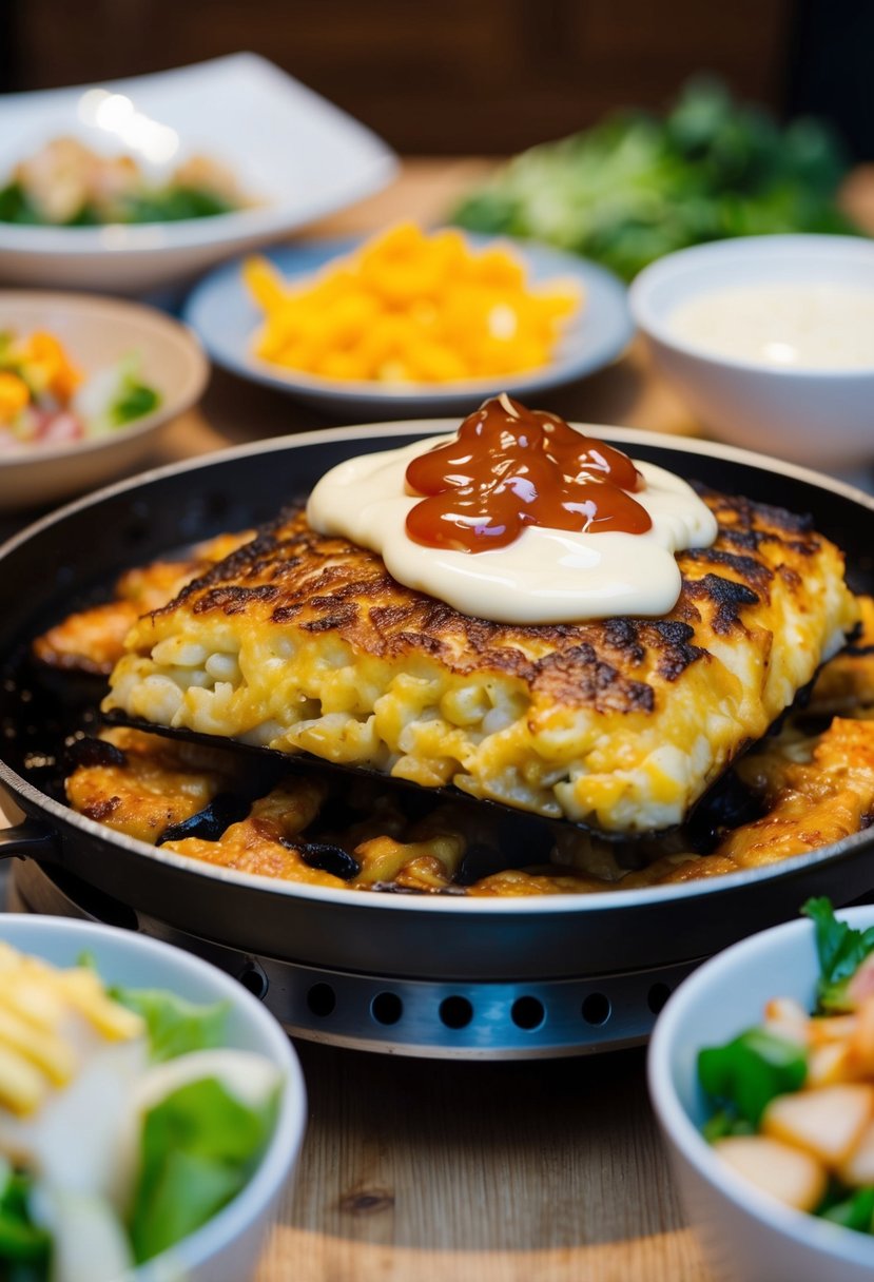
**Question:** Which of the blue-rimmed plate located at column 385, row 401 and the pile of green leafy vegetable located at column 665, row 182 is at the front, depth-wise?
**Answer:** the blue-rimmed plate

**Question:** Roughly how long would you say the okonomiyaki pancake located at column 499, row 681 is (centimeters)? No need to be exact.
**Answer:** about 20 centimetres

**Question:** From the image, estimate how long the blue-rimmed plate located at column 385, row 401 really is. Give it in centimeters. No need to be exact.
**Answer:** about 18 centimetres

